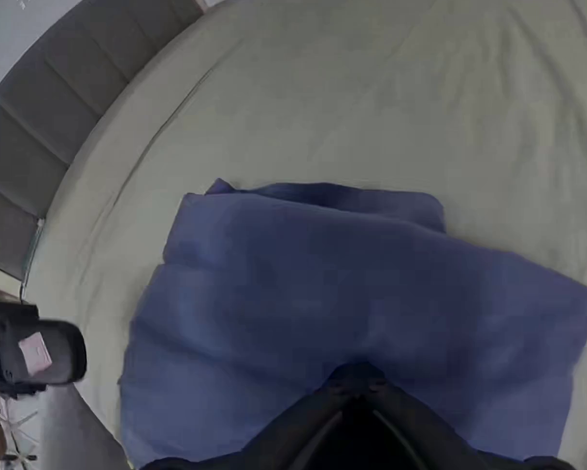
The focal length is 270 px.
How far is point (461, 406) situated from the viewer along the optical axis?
0.269 feet

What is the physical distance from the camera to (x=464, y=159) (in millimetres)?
133

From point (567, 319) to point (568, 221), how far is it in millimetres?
56

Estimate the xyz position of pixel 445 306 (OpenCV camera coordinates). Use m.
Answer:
(0.058, 0.028, 0.092)

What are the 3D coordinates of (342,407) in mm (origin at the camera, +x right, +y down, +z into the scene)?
(13, 52, 72)

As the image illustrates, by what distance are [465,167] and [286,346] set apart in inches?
5.23

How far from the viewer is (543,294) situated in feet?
0.264

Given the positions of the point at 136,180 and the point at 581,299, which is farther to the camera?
the point at 136,180

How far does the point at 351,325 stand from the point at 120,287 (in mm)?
217

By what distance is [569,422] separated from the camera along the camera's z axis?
5.6 cm

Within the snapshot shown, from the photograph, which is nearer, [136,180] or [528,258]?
[528,258]

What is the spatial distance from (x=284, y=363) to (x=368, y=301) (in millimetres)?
45

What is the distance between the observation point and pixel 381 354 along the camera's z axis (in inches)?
3.77

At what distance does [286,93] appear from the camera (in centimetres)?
23.2

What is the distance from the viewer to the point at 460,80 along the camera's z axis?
6.36 inches

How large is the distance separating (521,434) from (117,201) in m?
0.403

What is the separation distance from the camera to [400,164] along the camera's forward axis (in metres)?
0.150

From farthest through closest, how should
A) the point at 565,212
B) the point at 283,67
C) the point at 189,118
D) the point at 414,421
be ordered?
the point at 189,118, the point at 283,67, the point at 565,212, the point at 414,421

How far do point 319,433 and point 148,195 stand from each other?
26.8 centimetres

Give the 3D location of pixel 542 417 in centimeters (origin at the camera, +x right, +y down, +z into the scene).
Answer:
(10.2, 7.8, 6.4)

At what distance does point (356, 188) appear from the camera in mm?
155

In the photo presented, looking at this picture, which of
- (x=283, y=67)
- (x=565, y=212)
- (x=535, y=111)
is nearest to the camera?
(x=565, y=212)

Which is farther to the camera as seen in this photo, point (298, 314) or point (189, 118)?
point (189, 118)
